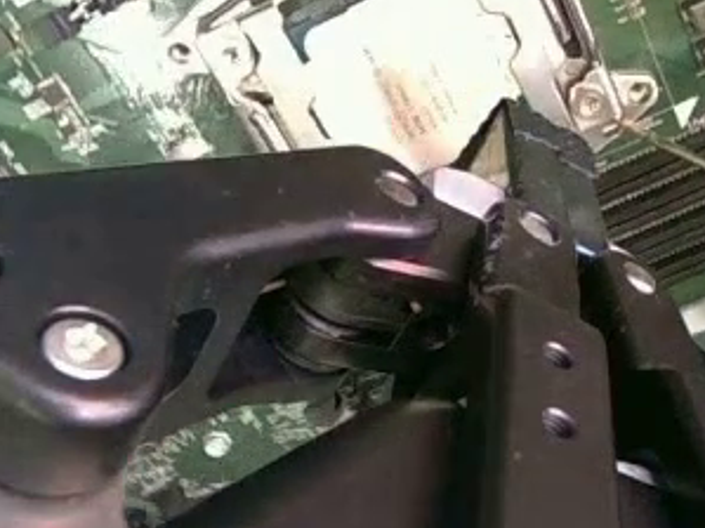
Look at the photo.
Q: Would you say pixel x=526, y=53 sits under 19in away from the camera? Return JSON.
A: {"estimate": true}
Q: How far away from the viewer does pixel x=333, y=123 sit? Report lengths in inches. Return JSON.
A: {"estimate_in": 8.8}
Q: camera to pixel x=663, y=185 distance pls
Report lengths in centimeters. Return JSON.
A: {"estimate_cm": 23.3}
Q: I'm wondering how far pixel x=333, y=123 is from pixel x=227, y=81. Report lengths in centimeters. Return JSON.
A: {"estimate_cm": 2.7}
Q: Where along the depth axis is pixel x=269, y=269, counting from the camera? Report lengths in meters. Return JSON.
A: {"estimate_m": 0.101}
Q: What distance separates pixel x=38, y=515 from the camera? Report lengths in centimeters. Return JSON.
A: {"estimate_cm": 7.4}
